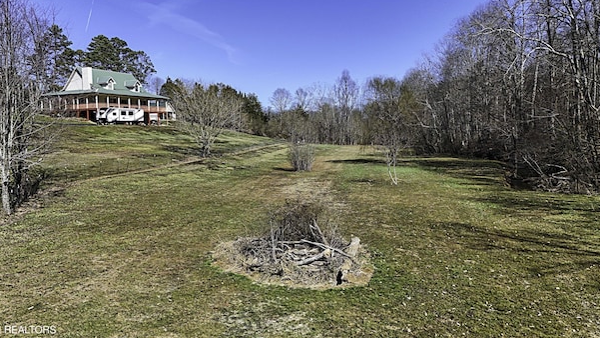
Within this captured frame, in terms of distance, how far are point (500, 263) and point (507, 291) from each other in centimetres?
132

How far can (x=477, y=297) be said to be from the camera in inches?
205

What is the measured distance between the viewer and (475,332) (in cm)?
431

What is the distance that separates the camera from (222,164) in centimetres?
2399

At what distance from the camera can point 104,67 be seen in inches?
2458

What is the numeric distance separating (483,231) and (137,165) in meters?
18.2

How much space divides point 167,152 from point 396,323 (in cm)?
2587

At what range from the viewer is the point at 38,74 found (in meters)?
10.6

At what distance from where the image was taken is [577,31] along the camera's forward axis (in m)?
13.8

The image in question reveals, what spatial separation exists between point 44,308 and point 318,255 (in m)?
4.02

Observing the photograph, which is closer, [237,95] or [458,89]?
[458,89]

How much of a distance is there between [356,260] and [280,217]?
198cm

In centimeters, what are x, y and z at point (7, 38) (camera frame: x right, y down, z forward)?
(-790, -352, 948)

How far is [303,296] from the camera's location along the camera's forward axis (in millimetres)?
5282

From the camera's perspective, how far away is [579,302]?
16.5ft

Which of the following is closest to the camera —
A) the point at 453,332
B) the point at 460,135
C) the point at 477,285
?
the point at 453,332

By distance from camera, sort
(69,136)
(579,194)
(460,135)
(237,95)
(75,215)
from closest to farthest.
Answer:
1. (75,215)
2. (579,194)
3. (69,136)
4. (460,135)
5. (237,95)

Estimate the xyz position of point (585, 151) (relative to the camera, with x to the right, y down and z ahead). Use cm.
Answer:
(1206, -74, 1491)

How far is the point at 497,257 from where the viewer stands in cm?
693

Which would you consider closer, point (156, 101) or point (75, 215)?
point (75, 215)

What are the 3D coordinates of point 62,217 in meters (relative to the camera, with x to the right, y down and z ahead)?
(-6.64, 1.35, 9.85)

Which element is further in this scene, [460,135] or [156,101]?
[156,101]

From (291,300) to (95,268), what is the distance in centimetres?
372
